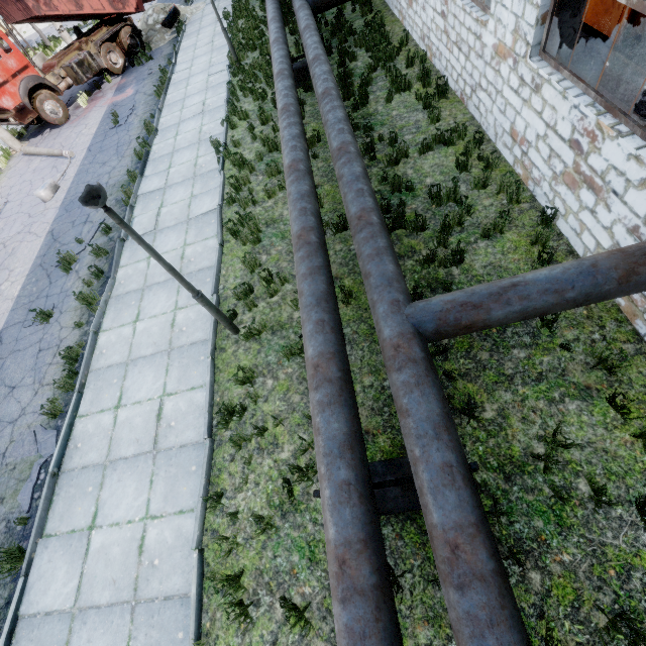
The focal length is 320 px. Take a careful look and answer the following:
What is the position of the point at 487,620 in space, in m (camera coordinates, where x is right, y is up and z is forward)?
(1.30, -2.36, 2.56)

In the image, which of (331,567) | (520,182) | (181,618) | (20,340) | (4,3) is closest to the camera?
(331,567)

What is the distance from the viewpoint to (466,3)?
22.0 ft

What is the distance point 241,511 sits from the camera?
4.71 meters

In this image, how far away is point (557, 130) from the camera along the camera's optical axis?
4.97 metres

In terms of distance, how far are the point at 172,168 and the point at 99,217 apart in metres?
2.77

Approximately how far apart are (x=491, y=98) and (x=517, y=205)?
8.22 feet

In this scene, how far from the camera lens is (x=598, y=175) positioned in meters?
4.42

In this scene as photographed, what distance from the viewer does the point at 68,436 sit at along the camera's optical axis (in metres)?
6.21

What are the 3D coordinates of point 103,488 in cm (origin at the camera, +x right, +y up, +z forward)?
(-374, -281, 550)

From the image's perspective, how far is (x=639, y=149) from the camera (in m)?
3.76

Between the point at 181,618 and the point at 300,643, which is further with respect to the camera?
the point at 181,618

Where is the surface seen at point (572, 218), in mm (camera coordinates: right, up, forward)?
(3985, 1666, 5152)

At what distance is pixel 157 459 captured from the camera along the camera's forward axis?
5484mm

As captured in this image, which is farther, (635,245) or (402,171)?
(402,171)

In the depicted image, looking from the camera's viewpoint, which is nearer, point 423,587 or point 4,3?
point 423,587

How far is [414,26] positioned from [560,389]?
11553mm

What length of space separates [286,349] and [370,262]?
216 cm

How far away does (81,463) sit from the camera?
19.2 feet

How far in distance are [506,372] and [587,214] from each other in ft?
8.78

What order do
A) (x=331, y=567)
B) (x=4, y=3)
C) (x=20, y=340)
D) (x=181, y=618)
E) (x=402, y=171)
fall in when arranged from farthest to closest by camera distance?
1. (x=4, y=3)
2. (x=20, y=340)
3. (x=402, y=171)
4. (x=181, y=618)
5. (x=331, y=567)

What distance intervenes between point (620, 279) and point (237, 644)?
6.29 m

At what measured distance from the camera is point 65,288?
879 centimetres
